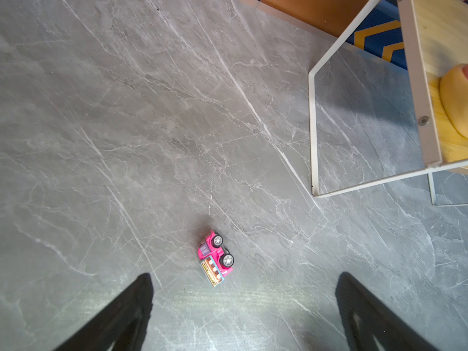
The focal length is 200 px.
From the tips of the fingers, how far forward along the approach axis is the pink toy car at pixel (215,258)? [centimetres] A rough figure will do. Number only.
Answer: 9
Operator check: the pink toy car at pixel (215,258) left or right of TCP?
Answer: left
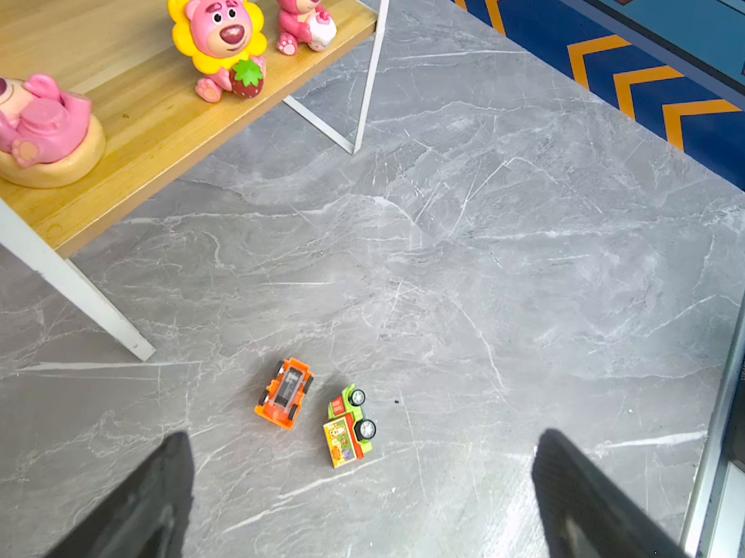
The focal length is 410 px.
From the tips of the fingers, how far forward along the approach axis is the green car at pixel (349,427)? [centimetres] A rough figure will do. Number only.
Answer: 15
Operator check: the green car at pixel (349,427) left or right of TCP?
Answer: left
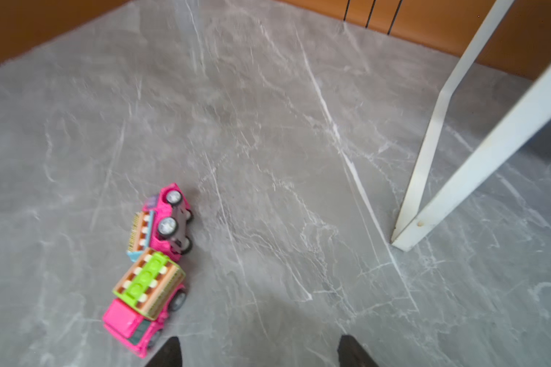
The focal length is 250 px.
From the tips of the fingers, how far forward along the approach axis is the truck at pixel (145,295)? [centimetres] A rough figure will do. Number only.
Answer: 4
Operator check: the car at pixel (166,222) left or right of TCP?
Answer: left
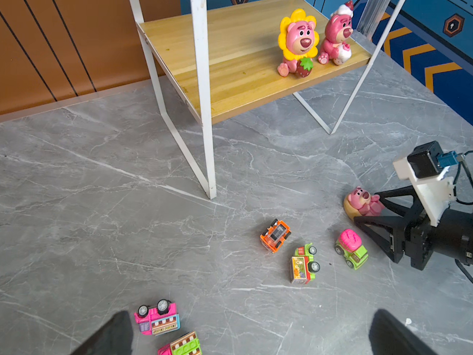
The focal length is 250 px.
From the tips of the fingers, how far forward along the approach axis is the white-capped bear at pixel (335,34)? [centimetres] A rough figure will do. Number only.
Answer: 30
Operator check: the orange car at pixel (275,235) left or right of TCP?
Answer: right
